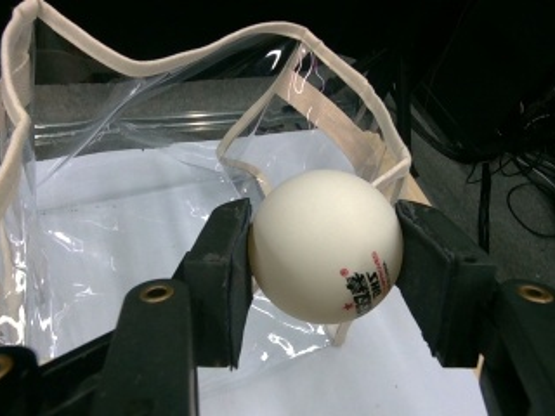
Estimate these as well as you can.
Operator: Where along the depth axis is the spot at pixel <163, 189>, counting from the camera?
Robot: Its depth is about 0.401 m.
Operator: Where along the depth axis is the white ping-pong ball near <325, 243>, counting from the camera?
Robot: Its depth is about 0.081 m.
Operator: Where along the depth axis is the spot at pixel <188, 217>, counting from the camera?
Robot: Its depth is about 0.389 m.
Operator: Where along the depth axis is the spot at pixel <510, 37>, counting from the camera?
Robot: Its depth is about 1.182 m.
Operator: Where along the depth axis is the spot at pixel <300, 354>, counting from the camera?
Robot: Its depth is about 0.333 m.
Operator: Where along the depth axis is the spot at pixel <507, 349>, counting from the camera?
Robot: Its depth is about 0.064 m.
